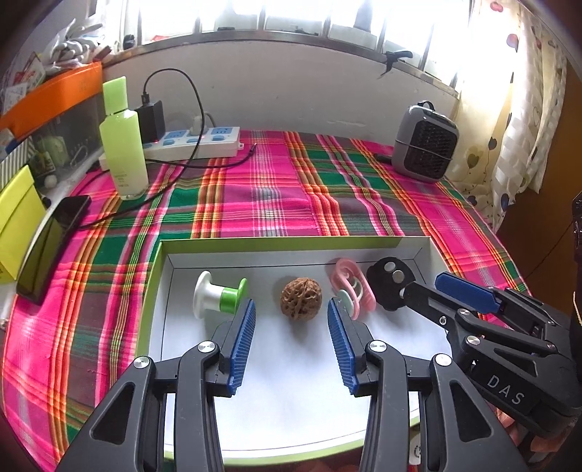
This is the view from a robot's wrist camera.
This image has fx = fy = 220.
1. Could you tell me the width of the walnut? Reply in plain English.
Around 1.1 in, I'd say.
2. camera to the pale green bottle distance pls
Reply in plain English.
It's 6.5 in away.
3. Looking at this photo, what's the depth of the white power strip? Reply in plain English.
Somewhere near 11.7 in.
4. For this image, determine the depth of the walnut. Reply in plain English.
About 5.7 in from the camera.
